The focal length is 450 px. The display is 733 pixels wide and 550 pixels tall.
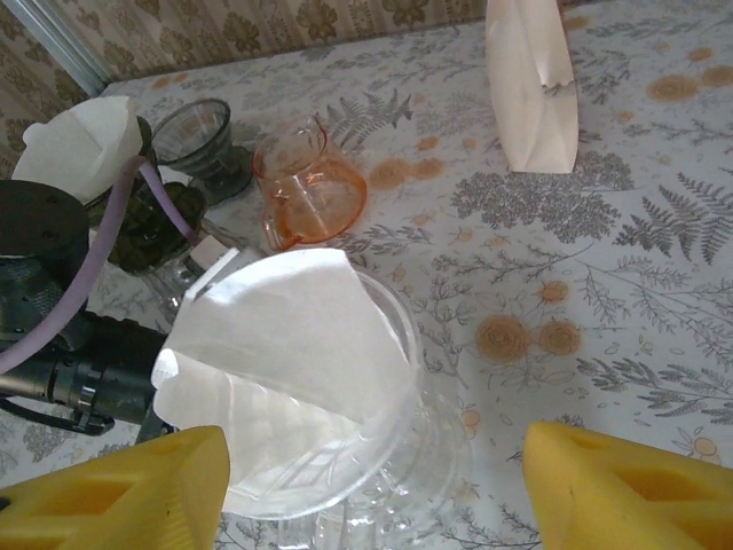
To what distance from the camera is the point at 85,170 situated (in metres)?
0.340

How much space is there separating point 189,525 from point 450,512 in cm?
25.2

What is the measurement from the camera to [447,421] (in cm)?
31.8

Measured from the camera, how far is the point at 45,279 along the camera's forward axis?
7.96 inches

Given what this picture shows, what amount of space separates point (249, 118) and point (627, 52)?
467 mm

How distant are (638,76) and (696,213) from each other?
0.595 feet

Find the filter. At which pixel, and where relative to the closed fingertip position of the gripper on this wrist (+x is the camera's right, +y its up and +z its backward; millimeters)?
(286, 343), offset (-31, 11, -67)

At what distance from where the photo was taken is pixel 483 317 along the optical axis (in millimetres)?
353

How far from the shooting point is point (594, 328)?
32.3 centimetres

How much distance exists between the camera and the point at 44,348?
0.769 ft

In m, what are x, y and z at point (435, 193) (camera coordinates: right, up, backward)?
(0.065, 0.080, -0.440)

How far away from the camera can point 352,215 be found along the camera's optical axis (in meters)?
0.450

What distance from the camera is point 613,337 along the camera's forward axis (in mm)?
315

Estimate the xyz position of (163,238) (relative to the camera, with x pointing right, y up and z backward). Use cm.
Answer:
(-16.9, 2.9, -36.5)

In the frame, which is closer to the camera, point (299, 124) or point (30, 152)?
point (30, 152)

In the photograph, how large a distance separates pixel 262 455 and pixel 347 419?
2.9 cm

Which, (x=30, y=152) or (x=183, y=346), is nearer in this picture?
(x=183, y=346)
